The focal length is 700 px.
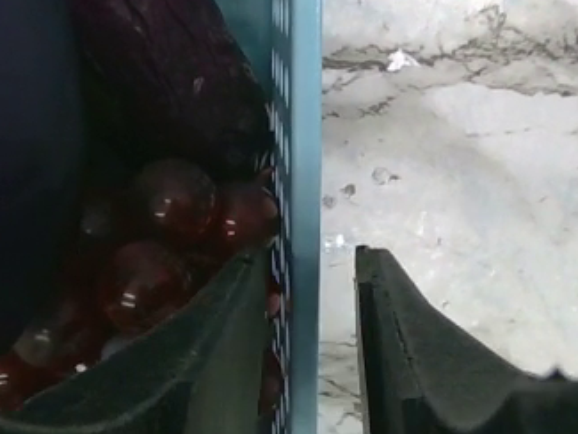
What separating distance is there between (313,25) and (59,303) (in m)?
0.080

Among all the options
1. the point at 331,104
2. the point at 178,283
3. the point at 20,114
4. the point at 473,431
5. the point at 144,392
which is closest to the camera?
the point at 473,431

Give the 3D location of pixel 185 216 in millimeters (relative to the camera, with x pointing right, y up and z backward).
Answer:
(-23, 0, -157)

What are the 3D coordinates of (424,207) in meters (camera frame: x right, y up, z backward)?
(0.045, 0.003, -0.232)

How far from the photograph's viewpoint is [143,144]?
0.542 ft

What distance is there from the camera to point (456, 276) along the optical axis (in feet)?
0.788

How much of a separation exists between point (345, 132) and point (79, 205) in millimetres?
100

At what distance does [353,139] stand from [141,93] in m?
0.085

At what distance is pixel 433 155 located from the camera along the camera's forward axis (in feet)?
0.743

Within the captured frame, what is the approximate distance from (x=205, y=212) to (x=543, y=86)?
125mm

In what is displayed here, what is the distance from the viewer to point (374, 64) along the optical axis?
21.7 cm

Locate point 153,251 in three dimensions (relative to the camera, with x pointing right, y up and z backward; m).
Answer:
(-0.029, -0.007, -0.152)

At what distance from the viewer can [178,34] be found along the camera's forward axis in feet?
0.509

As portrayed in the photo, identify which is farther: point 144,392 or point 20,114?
point 20,114

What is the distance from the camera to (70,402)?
0.075m

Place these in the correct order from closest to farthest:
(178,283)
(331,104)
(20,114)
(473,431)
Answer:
(473,431)
(20,114)
(178,283)
(331,104)

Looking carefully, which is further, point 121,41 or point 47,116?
point 121,41

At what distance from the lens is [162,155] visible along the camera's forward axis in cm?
16.7

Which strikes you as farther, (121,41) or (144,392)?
(121,41)

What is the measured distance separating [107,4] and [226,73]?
3.1cm

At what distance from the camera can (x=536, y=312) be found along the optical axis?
0.806 ft

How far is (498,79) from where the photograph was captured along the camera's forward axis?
219 mm

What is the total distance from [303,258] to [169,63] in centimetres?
5.6
